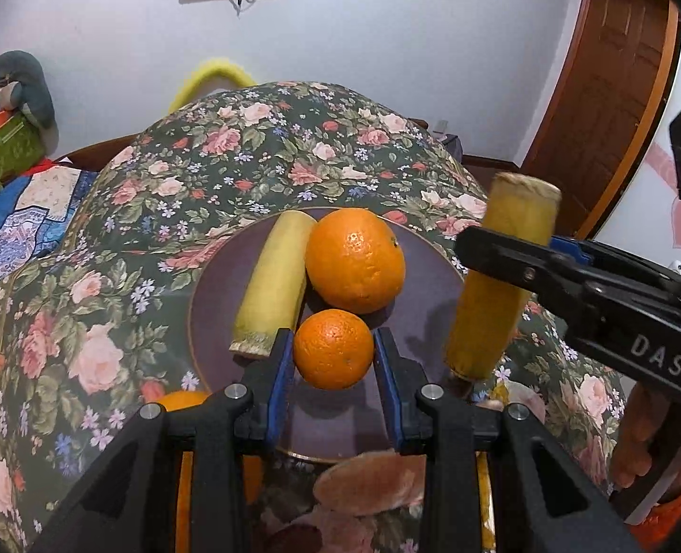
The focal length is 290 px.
Give me the depth of the large orange at (355, 261). Answer: 16.0 centimetres.
How far off is the dark purple plate at (429, 299) from whoever took this picture? Answer: 20.7 centimetres.
please estimate depth for the point at (163, 111) Answer: 99.8 centimetres.
Which is the far one, the point at (504, 361) or the point at (168, 100)? Answer: The point at (168, 100).
How far is the large orange at (355, 261) located from the point at (203, 287)? Answer: 10.3 centimetres.
If I'm looking through this camera, how far away is the point at (135, 345)? Answer: 14.9 centimetres.
Find the distance between the point at (365, 233) and the camera. Answer: 16.5 centimetres.
How far from the camera would you say the point at (203, 287) is? Answer: 17.9 centimetres.
